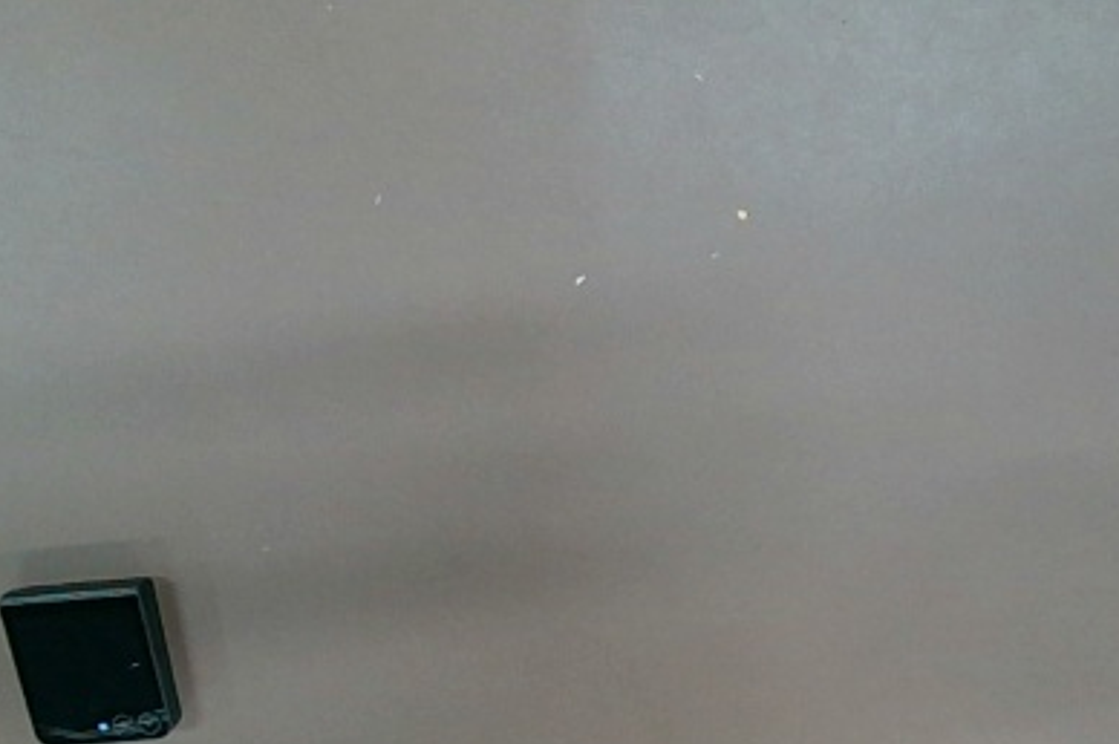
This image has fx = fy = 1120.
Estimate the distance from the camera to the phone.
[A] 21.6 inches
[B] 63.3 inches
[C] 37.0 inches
A
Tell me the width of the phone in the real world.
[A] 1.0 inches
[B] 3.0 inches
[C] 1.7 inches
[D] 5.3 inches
B
